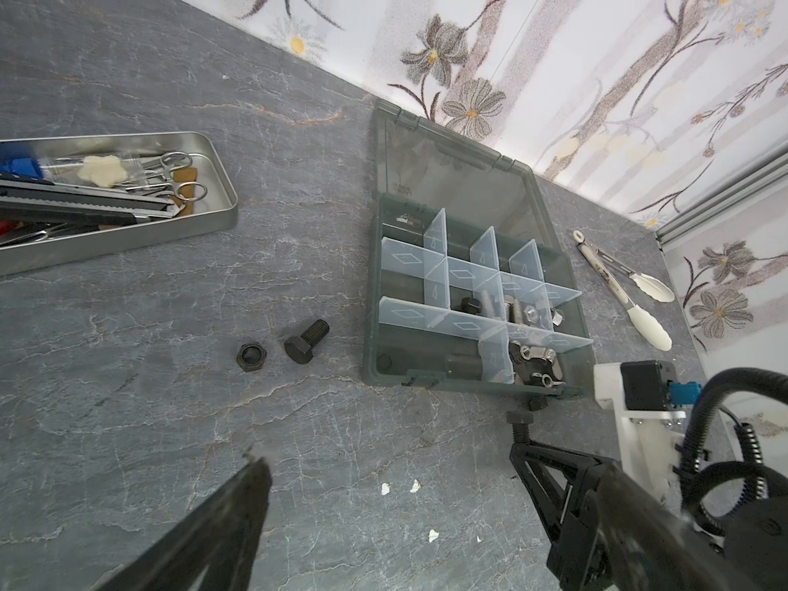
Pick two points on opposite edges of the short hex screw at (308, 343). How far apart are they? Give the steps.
Real size ≈ 4.1 cm
Opposite edges: (288, 356), (328, 331)
Apparent size = √((328 - 288)² + (356 - 331)²) = 47 px
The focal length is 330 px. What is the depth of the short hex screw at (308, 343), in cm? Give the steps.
Depth = focal length × real size / apparent size = 330 × 4.1 / 47 = 28.8 cm
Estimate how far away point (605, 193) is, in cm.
74.0
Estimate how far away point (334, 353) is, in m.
0.324
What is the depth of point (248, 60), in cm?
42.0
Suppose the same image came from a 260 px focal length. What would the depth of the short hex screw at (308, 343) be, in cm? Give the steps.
Depth = focal length × real size / apparent size = 260 × 4.1 / 47 = 22.7 cm
